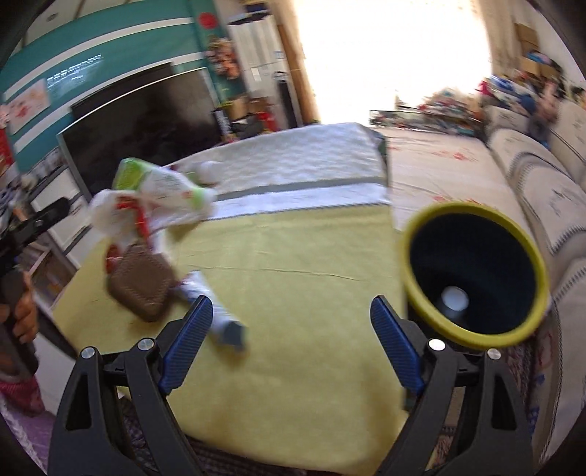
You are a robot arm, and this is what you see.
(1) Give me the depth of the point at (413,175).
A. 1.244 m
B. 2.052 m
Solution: A
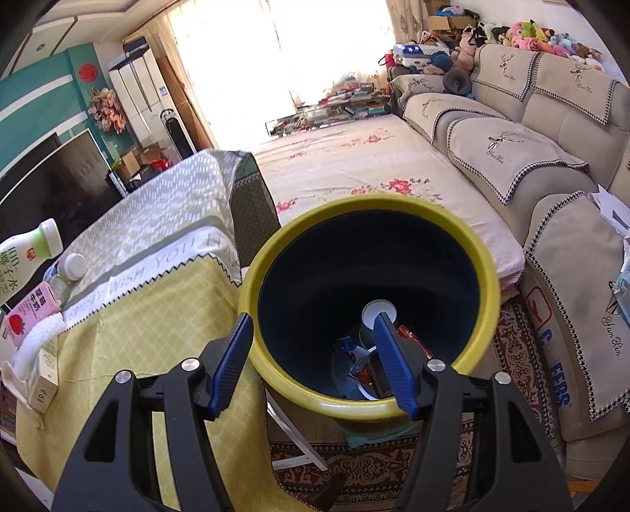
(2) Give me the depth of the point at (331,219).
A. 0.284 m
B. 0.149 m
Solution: A
